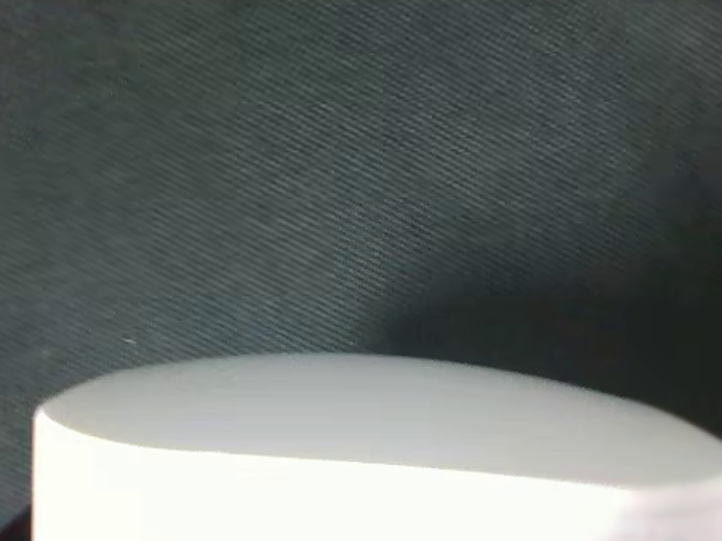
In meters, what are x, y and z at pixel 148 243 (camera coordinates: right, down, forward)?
(-0.061, -0.008, 0.264)

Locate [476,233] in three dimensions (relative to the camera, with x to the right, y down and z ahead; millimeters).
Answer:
(34, -11, 274)

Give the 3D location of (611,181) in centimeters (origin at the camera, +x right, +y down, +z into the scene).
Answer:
(7.3, -2.6, 27.4)

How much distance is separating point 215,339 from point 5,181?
0.240ft

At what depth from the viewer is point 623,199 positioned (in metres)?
0.273

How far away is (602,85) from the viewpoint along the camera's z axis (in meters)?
0.268

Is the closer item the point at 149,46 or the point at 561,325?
the point at 149,46

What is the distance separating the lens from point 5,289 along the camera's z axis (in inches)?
10.28

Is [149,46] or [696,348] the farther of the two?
[696,348]

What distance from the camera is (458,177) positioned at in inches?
10.66

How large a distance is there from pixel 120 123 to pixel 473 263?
0.109 metres

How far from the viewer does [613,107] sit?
270 mm

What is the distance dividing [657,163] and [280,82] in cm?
11.2

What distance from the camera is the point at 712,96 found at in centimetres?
27.3

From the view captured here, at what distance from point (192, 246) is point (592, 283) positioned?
11.7cm

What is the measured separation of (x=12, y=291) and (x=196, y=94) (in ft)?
0.252

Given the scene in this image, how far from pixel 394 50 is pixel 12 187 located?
11.3 cm

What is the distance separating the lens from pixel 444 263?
10.80 inches

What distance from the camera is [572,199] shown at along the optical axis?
0.274 m

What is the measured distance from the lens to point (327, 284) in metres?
0.272

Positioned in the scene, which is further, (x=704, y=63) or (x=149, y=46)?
(x=704, y=63)
